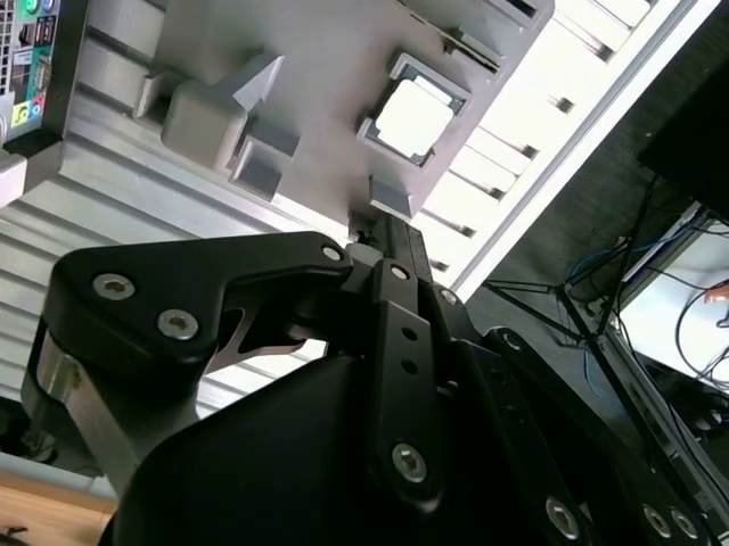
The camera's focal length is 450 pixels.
Tell me which of point 215,150 and point 666,419 is more distant from the lens.
I think point 666,419.

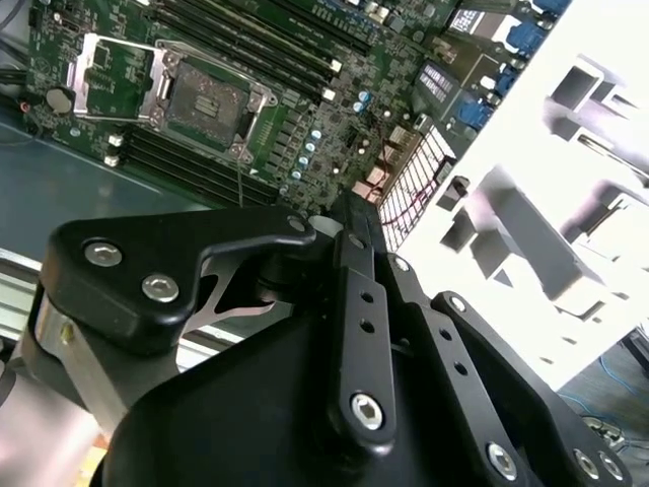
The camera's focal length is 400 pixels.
Tell me which of point 197,59 and point 444,45 is more distant from the lens.
I think point 197,59.

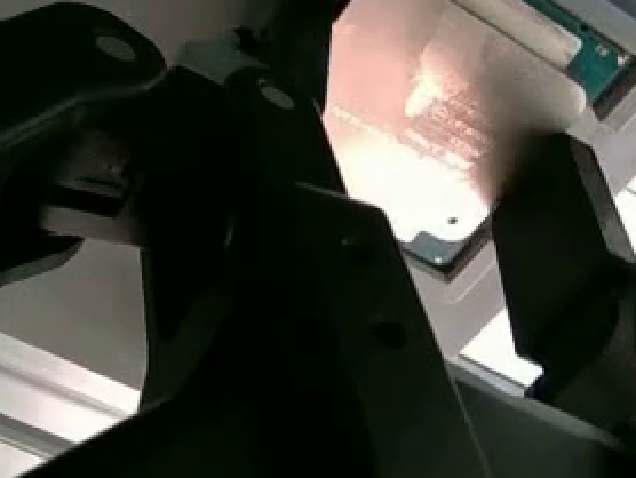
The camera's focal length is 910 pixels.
Tell me which of point 364,19 and point 207,291 is more distant from the lens.
I think point 364,19.

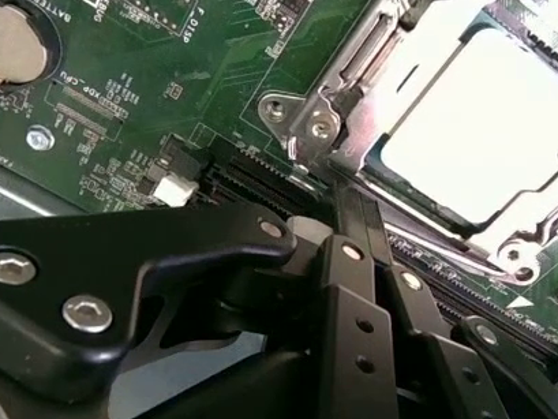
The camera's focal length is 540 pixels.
Tell me which of point 36,403 and point 280,73 is more distant from the lens.
I think point 280,73.

